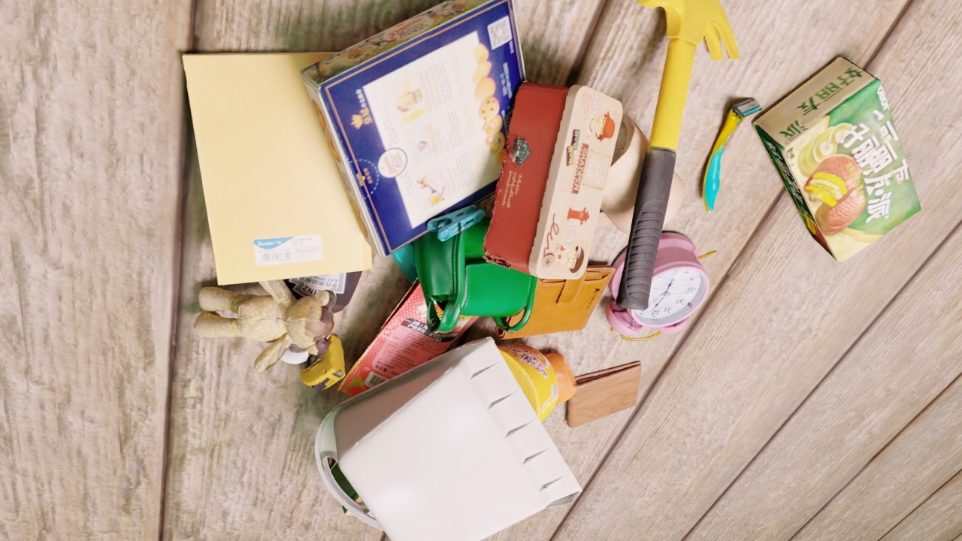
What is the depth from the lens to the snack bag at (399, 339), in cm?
79.0
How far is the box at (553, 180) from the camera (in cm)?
63.1
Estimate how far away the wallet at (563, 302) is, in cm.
82.2
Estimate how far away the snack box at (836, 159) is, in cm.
78.9
